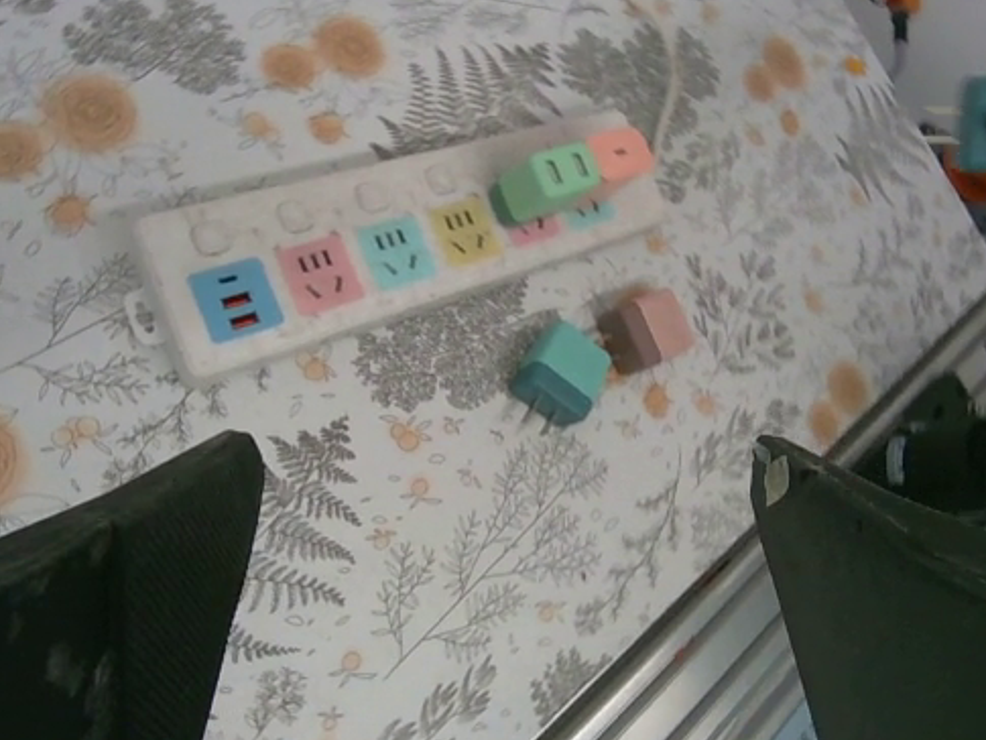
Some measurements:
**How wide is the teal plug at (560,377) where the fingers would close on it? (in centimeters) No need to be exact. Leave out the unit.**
5

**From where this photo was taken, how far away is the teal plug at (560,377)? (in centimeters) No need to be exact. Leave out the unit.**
43

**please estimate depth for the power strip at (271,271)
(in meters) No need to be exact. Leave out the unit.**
0.37

